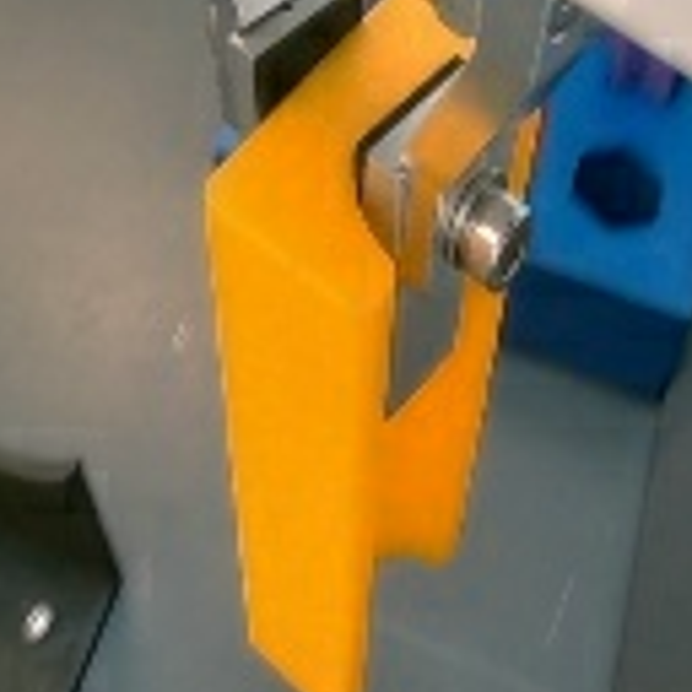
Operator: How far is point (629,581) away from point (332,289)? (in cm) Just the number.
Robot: 29
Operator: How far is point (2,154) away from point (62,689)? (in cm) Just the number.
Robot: 26
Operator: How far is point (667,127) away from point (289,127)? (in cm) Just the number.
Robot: 34
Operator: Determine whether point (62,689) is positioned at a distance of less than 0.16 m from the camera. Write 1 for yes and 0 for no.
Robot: 0
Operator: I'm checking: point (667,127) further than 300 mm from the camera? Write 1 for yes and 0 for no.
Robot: 1
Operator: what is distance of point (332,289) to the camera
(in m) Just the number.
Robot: 0.12
